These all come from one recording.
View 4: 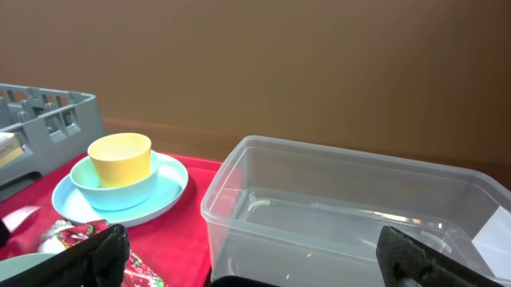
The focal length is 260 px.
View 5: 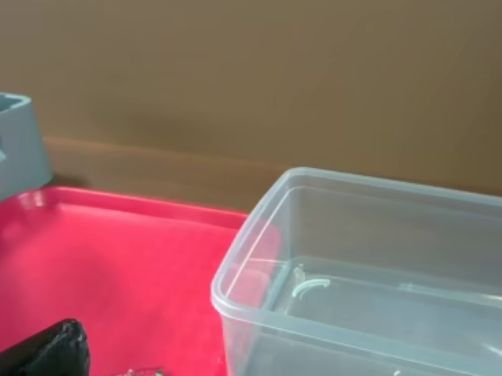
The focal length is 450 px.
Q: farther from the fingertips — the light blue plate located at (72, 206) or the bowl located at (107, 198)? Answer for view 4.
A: light blue plate
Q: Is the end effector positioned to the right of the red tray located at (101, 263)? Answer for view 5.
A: Yes.
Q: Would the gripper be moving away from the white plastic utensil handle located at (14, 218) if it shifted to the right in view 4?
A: Yes.
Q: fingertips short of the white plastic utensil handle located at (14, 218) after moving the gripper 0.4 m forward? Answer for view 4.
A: No.
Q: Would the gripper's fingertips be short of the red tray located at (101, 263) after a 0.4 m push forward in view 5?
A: No.
